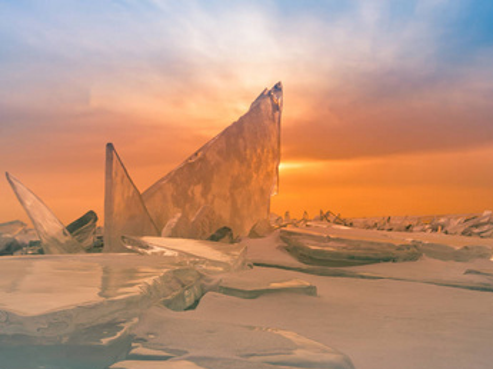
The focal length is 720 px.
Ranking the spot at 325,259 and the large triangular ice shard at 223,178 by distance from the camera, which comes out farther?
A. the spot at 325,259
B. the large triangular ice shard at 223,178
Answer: B.
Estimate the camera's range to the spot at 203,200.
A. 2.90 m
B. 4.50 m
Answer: B.
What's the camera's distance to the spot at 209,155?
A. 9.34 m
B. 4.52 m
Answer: B.
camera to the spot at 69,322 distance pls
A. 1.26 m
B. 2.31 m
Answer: B.
